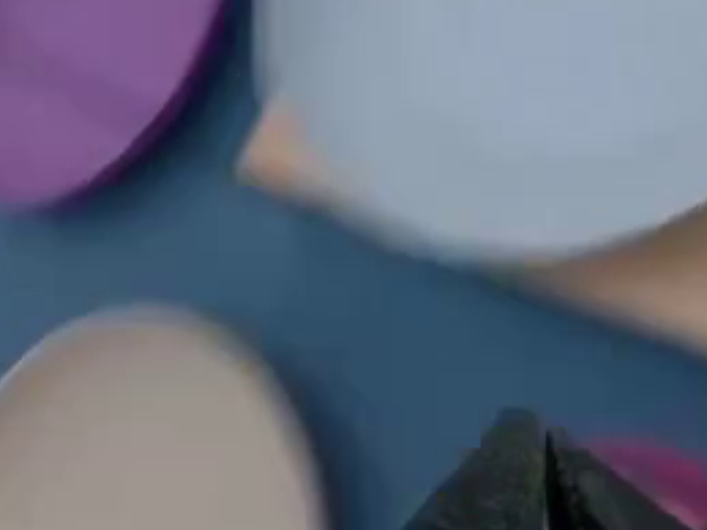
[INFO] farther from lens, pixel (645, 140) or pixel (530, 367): Pixel (530, 367).
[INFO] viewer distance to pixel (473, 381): 30.8 centimeters.
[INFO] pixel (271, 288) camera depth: 36.5 centimeters.
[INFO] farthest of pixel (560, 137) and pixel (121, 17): Pixel (121, 17).
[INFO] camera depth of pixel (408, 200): 26.4 centimeters.
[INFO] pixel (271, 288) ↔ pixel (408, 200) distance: 11.6 centimeters.
